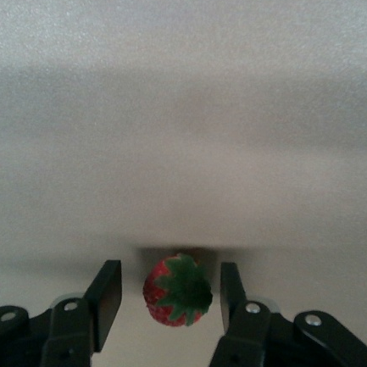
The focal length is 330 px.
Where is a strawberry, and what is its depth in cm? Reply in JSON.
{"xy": [177, 291], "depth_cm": 14.3}
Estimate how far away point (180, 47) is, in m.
0.14
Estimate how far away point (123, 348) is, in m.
0.19
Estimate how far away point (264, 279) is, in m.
0.16
